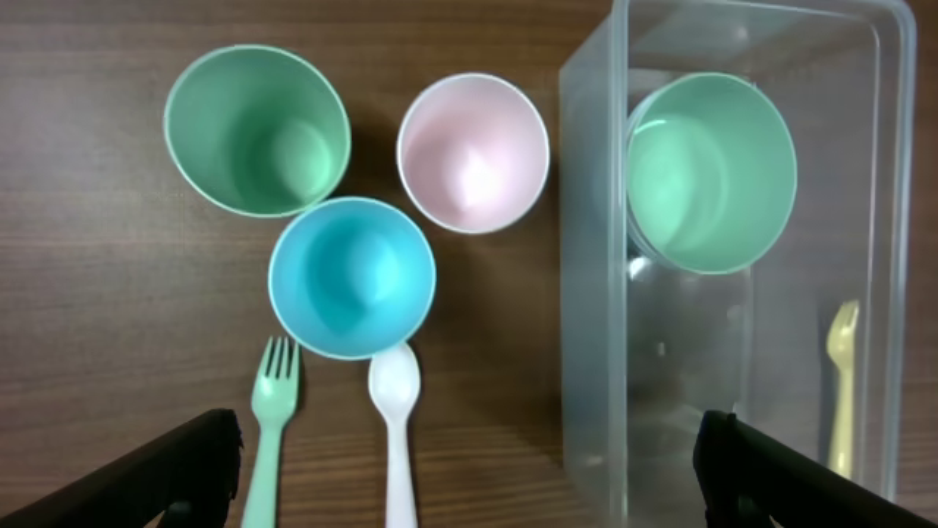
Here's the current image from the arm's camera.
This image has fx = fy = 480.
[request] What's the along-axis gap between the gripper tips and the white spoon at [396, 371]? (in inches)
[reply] Roughly 6.9 in
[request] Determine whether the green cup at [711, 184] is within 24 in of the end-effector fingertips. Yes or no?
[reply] Yes
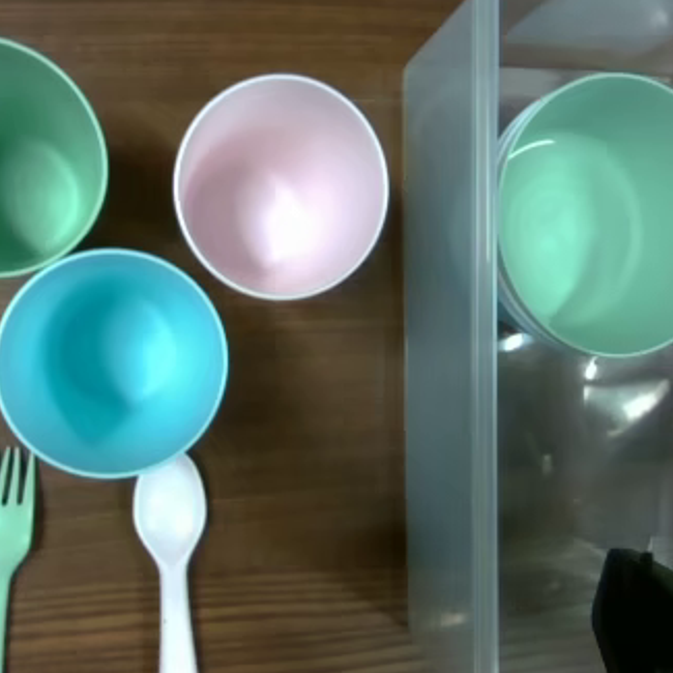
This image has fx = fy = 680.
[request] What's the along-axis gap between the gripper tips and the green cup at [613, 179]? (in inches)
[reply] Roughly 10.3 in
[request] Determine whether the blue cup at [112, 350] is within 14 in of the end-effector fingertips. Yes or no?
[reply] Yes
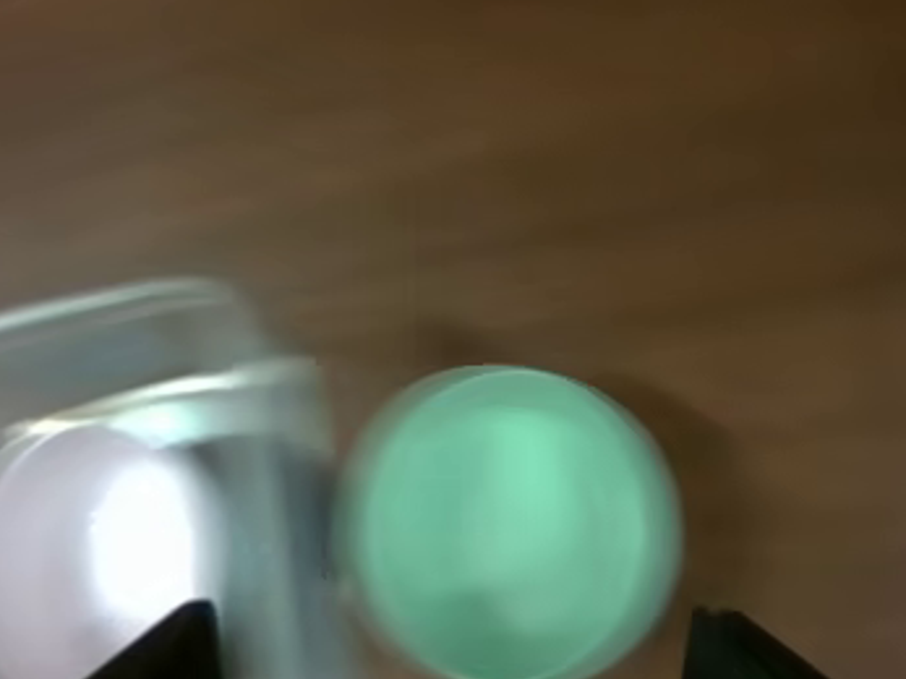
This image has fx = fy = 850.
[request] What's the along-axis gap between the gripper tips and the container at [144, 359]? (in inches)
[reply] Roughly 10.3 in
